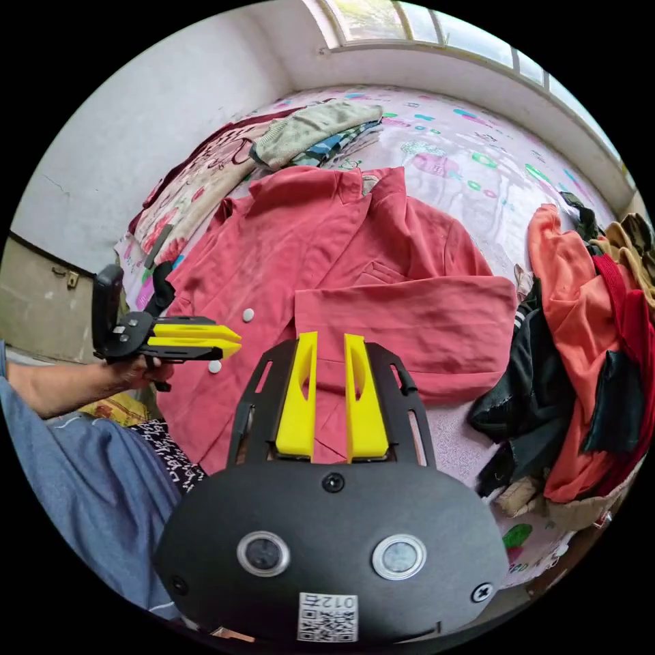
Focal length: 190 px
Measure the straight-line distance from the surface at column 409, row 497 to the surface at column 297, row 270.

Around 42.2 cm.

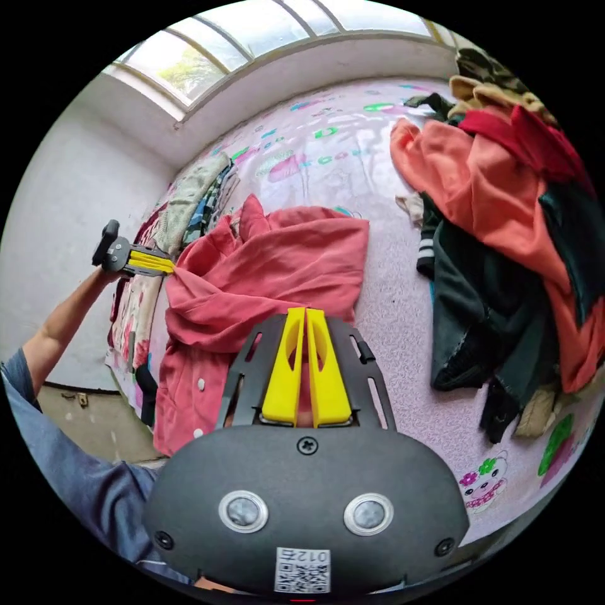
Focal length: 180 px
Measure the straight-line distance from the surface at column 160, row 385 to the surface at column 286, row 280.

Around 62.8 cm.

